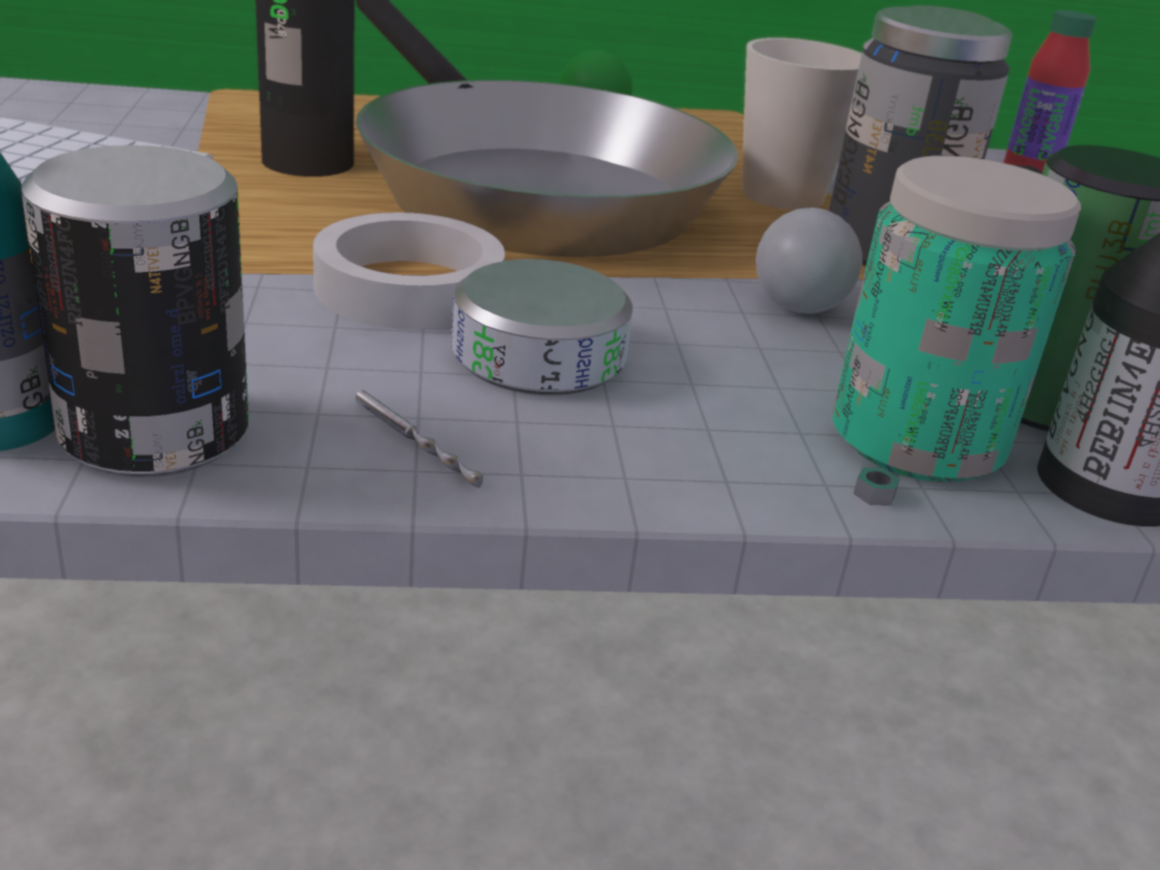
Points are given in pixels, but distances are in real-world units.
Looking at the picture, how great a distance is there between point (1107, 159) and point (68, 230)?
43.5 centimetres

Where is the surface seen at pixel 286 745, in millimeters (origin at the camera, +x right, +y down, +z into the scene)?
(-374, 396, 1532)

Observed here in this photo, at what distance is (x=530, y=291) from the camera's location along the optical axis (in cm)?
56.6

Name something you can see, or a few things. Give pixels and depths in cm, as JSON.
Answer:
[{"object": "pan", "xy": [538, 156], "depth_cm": 84.4}]

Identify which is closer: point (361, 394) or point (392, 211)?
point (361, 394)

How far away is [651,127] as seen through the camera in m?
0.838

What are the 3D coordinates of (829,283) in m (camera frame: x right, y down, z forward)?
(0.131, -0.079, 0.630)

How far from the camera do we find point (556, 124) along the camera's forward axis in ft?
2.812

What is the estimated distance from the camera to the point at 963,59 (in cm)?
66.1

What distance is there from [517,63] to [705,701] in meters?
2.672

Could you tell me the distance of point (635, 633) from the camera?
1.790 m

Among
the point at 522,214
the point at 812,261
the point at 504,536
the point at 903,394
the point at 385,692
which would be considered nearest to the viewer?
the point at 504,536

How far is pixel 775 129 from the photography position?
0.781 metres

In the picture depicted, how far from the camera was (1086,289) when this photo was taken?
0.531 metres

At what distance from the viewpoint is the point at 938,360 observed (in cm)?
48.6

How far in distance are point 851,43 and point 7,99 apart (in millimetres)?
3417

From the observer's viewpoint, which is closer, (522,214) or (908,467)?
(908,467)

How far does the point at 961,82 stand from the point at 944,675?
1285 millimetres
